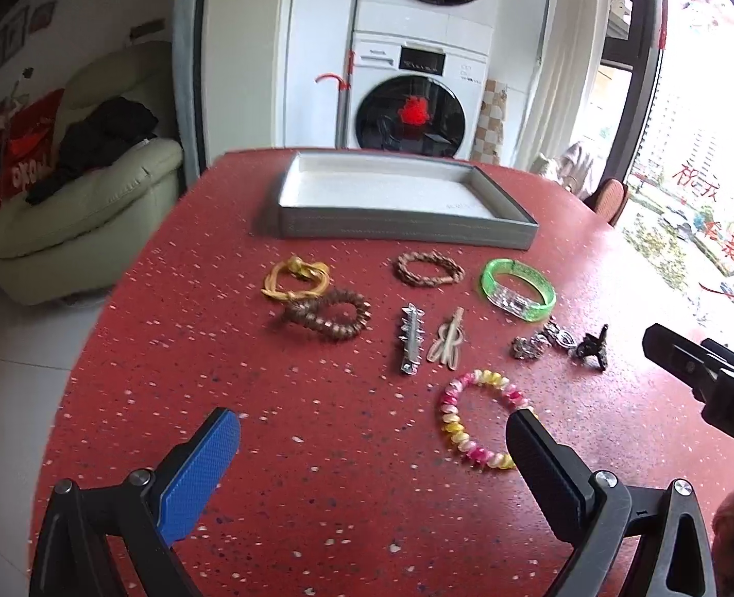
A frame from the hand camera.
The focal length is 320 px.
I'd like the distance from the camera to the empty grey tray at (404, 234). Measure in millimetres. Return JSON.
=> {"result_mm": 321}
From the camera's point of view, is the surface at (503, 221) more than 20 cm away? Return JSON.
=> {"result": true}
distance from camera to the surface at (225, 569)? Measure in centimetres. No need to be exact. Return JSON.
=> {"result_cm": 10}
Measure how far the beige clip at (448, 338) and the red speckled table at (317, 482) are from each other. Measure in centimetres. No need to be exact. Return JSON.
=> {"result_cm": 13}
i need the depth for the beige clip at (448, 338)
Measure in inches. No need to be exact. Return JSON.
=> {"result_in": 9}
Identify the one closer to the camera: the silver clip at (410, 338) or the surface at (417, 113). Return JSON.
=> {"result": "silver clip at (410, 338)"}
